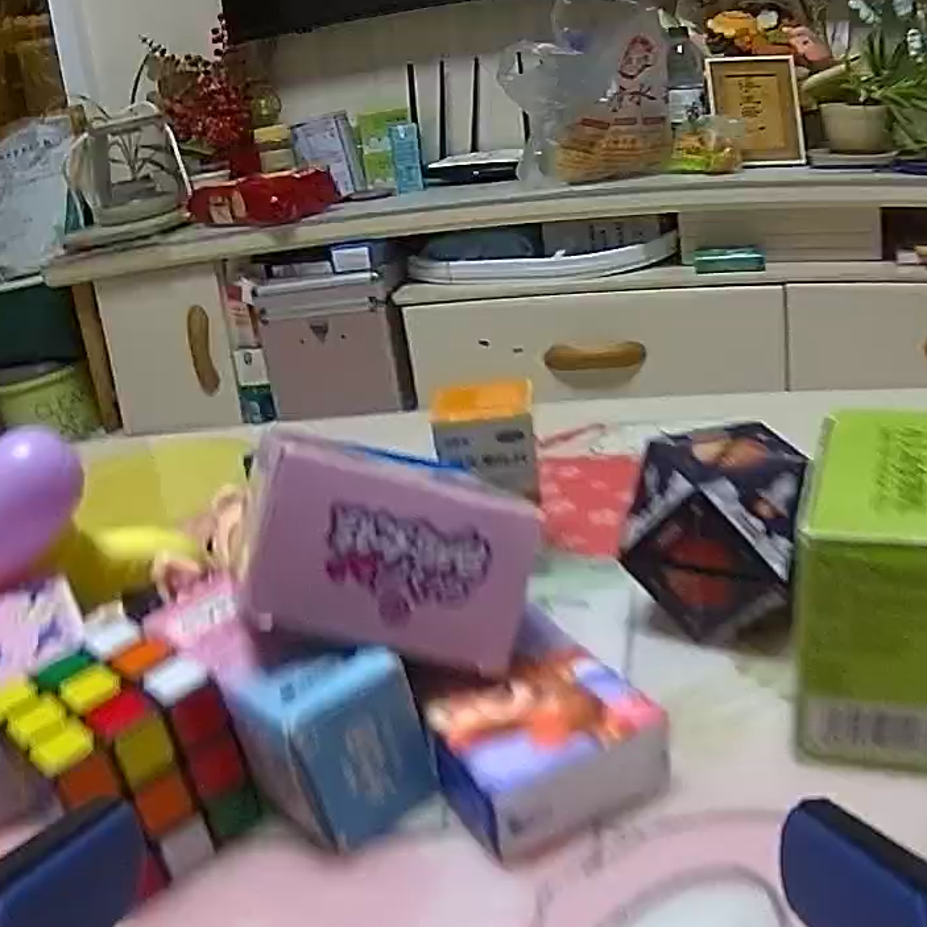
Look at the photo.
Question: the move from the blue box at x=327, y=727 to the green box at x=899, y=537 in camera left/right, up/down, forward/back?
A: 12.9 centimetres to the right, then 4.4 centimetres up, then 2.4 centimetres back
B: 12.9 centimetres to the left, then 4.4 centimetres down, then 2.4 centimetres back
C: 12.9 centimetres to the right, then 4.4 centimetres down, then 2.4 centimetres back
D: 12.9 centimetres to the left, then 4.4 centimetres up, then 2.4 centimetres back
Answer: A

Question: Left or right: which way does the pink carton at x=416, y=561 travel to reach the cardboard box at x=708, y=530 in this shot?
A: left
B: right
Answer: B

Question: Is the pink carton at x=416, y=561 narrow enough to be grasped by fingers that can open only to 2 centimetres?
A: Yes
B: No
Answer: B

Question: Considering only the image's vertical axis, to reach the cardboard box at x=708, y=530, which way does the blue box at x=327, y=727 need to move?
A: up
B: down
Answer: A

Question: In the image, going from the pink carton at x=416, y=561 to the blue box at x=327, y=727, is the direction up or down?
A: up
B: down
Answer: B

